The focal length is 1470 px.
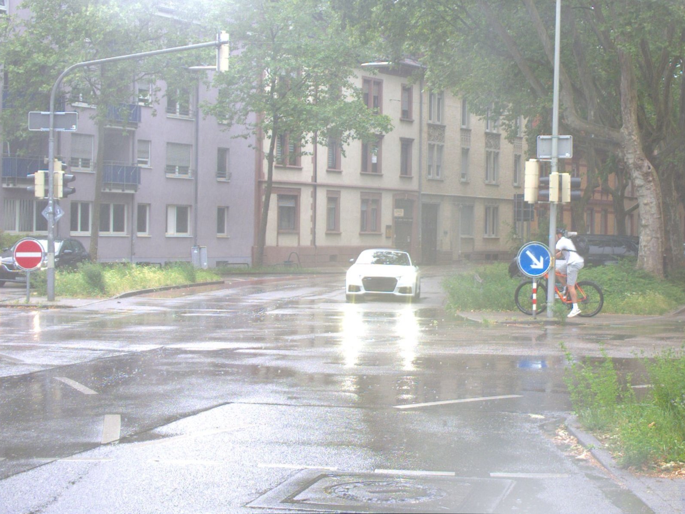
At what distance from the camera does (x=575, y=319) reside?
2716 cm

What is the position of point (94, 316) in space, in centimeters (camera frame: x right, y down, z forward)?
(-509, 121, 3022)

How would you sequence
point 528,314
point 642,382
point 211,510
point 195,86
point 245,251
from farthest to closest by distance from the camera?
point 245,251 > point 195,86 > point 528,314 > point 642,382 > point 211,510

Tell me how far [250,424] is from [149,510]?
335cm

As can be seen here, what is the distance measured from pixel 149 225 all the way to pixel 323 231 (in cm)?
1380

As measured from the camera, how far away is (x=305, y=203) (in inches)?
3000

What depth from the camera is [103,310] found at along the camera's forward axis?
1190 inches

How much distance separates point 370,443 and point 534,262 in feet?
57.4

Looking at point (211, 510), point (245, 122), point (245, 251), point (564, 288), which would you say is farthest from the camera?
point (245, 251)

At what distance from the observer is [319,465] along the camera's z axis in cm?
947

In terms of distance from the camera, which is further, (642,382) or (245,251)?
(245,251)

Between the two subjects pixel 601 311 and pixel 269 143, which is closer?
pixel 601 311

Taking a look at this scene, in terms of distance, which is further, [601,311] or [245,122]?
[245,122]

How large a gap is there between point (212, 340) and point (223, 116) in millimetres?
51040

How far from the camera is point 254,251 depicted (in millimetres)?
72292

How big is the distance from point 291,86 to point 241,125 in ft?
16.2

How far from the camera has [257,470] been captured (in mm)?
9129

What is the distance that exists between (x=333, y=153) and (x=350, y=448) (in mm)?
67977

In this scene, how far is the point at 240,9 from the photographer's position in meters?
66.0

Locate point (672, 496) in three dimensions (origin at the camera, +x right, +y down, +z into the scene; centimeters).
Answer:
(193, 139, 855)

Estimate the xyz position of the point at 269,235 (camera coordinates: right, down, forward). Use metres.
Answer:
(-3.66, -1.04, 73.13)

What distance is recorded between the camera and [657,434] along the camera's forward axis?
9535 mm

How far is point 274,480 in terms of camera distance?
29.6ft
